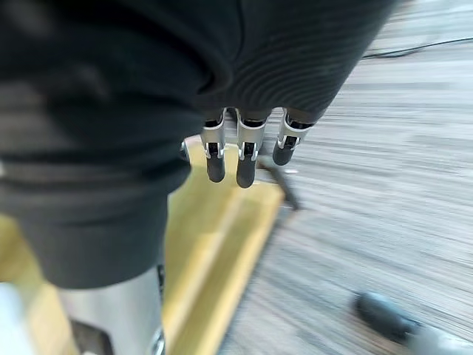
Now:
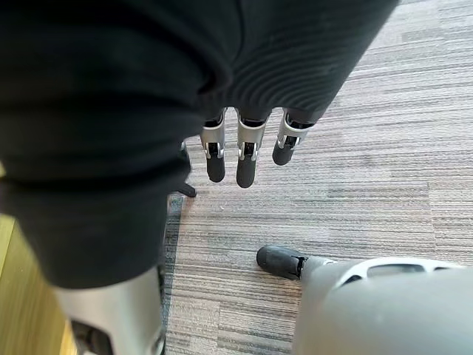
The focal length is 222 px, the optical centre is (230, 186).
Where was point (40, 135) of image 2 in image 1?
on the gripper
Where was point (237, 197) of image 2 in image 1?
[347, 228]
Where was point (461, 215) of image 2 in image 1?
out of view
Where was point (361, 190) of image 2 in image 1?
out of view
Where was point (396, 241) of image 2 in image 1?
out of view
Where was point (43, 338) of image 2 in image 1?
hidden
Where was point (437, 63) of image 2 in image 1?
out of view
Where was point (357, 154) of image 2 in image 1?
out of view
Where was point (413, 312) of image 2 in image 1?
out of view
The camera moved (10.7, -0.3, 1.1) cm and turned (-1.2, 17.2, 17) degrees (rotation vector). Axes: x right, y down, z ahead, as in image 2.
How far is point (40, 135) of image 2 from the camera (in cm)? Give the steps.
Match in image 1: it moves with the camera, so can't triangulate
Estimated depth ≈ 3.9 cm
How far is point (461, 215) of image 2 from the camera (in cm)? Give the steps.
Match in image 1: out of view, so can't triangulate
Estimated depth ≈ 43.1 cm
